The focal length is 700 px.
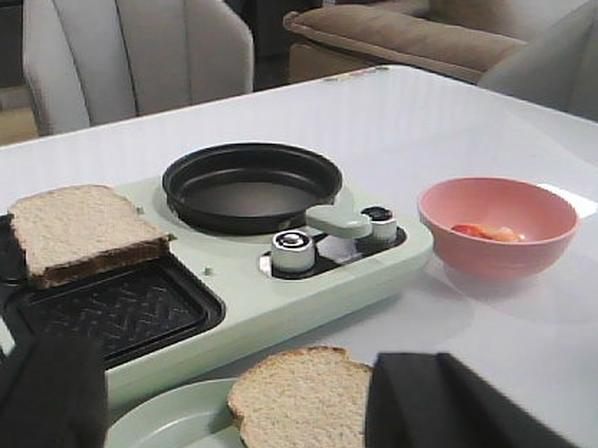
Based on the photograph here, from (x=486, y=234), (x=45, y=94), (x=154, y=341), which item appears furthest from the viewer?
(x=45, y=94)

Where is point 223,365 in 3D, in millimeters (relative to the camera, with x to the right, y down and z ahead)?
(-56, 105, 519)

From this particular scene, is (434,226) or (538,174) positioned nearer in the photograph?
(434,226)

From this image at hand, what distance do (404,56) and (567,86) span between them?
0.660 m

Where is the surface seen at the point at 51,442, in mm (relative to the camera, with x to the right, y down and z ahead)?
(-30, 26, 83)

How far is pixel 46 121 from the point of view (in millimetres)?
1289

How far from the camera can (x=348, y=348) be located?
549 mm

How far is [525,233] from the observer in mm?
670

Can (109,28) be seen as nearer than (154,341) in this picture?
No

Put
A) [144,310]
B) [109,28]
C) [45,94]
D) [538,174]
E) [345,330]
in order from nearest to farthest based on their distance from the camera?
[144,310] → [345,330] → [538,174] → [45,94] → [109,28]

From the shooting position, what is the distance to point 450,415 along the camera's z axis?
0.319ft

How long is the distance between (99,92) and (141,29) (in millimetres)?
159

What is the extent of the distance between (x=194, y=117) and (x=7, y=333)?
60.2 cm

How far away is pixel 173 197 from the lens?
1.955ft

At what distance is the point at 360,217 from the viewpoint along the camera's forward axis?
53.1cm

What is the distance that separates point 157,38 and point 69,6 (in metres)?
0.186

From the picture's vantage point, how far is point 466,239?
23.15 inches

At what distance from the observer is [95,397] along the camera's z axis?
104 millimetres

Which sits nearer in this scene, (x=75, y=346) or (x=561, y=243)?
(x=75, y=346)

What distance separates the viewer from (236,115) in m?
1.024

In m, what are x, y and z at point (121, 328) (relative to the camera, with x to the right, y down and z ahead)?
(-0.121, 0.071, 0.473)

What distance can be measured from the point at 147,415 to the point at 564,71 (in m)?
0.951

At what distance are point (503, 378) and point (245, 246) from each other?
21.6 cm
